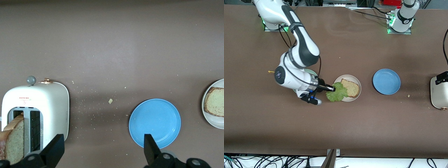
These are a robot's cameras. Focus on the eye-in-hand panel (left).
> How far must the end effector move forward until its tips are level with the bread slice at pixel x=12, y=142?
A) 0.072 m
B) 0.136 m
B)
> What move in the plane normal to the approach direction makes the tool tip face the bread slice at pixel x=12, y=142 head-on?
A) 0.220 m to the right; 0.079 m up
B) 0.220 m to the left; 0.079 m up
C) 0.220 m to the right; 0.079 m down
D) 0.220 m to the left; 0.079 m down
D)
